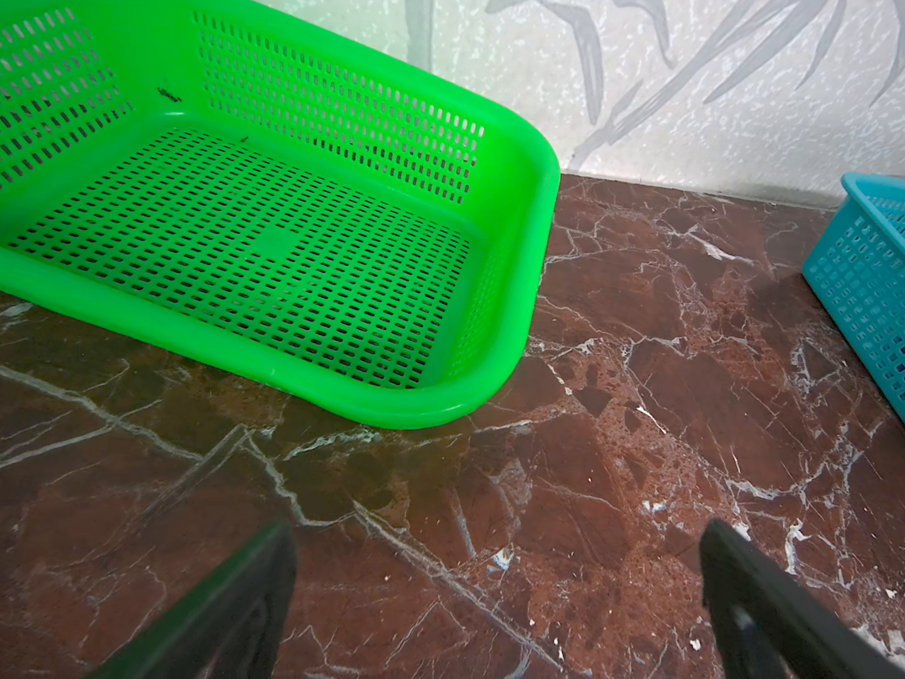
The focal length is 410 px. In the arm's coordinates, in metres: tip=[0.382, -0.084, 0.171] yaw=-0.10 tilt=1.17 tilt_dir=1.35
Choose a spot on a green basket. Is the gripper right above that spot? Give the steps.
Green basket: at (504, 354)
Going straight down, the gripper lands at: (413, 618)
Gap right in the image ≈ 0.022 m
Gap up in the image ≈ 0.093 m
Image right, in the arm's axes = (cos(yaw), sin(yaw)) = (cos(-0.10), sin(-0.10)) = (0.995, -0.100)
Image up, in the arm's axes = (-sin(yaw), cos(yaw)) = (0.100, 0.995)
Move = gap right · image right + gap up · image up = 0.022 · (0.995, -0.100) + 0.093 · (0.100, 0.995) = (0.031, 0.090) m
New position = tip + move = (0.382, -0.084) + (0.031, 0.090) = (0.413, 0.006) m
Distance to move = √(0.031² + 0.090²) = 0.095 m
Lined up (within 0.02 m)? 0.095 ≥ 0.02, so no
